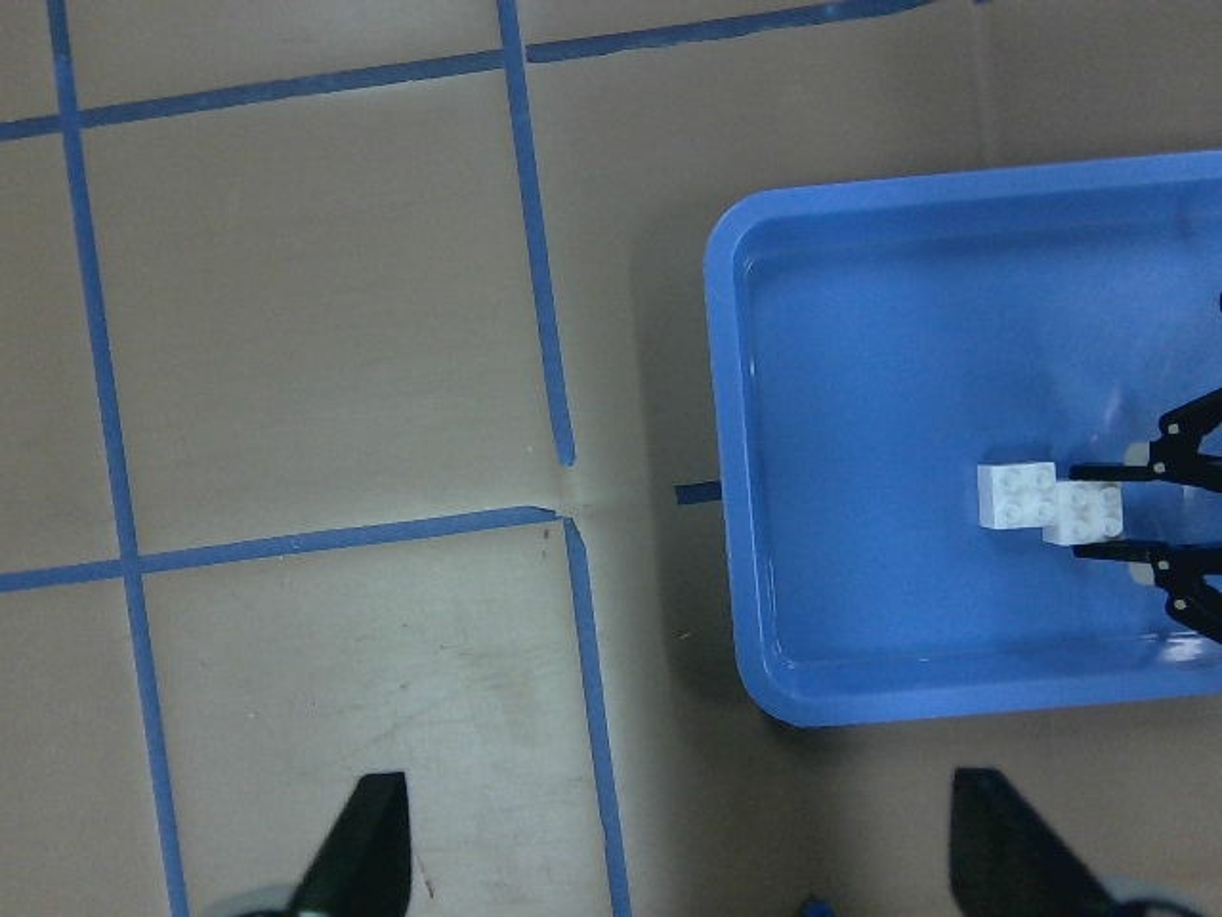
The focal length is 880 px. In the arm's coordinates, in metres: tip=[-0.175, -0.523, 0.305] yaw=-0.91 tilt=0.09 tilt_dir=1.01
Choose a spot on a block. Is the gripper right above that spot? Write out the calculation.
Block: at (1016, 491)
Going straight down, the gripper lands at: (657, 555)
Offset right in the image ≈ 0.180 m
Offset up in the image ≈ 0.034 m
Image right, in the arm's axes = (cos(yaw), sin(yaw)) = (cos(-0.91), sin(-0.91)) = (0.614, -0.790)
Image up, in the arm's axes = (-sin(yaw), cos(yaw)) = (0.790, 0.614)
Move = offset right × image right + offset up × image up = 0.180 × (0.614, -0.790) + 0.034 × (0.790, 0.614) = (0.137, -0.121) m
Goal = tip + move = (-0.175, -0.523) + (0.137, -0.121) = (-0.038, -0.644) m
Distance to move = √(0.137² + (-0.121)²) = 0.183 m
Lined up (within 0.02 m)? 0.183 ≥ 0.02, so no
